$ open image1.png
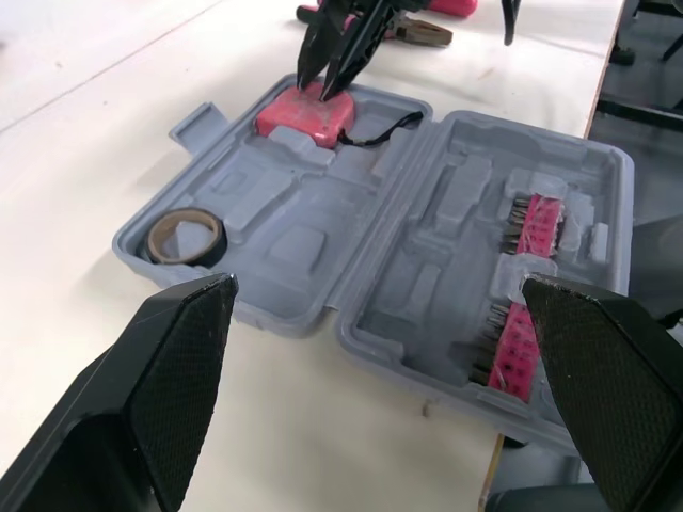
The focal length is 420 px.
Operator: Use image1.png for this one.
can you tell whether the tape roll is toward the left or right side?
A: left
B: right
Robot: A
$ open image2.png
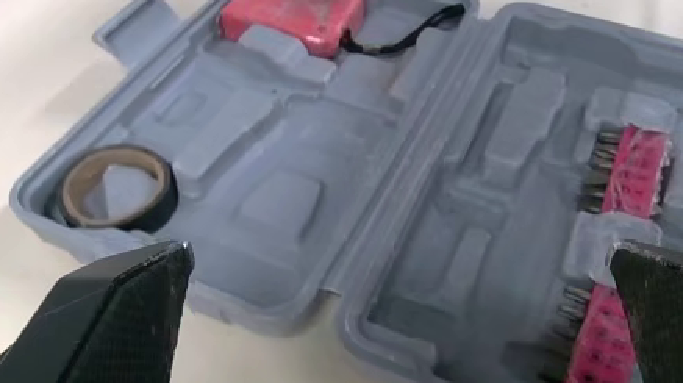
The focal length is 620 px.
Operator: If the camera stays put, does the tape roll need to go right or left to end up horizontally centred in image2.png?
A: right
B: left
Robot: A
